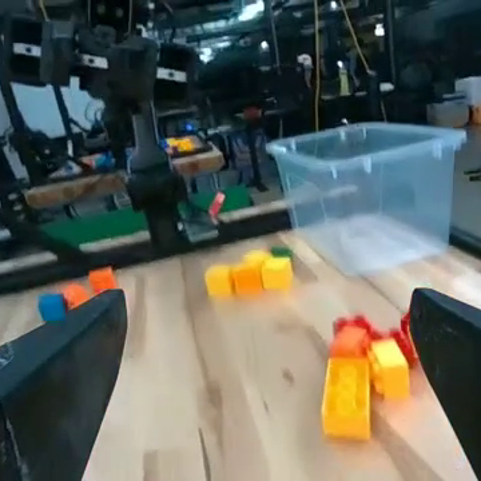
**Suppose a camera move to centre the yellow block seen at (389, 365) is too large. Which side of centre will the yellow block seen at (389, 365) end up on, left or right?**
left

**In which direction, rightward or leftward from the camera, would a sideways sweep of the yellow cube seen at (275, 271) bring it into contact with the yellow block seen at (389, 365)?**
rightward

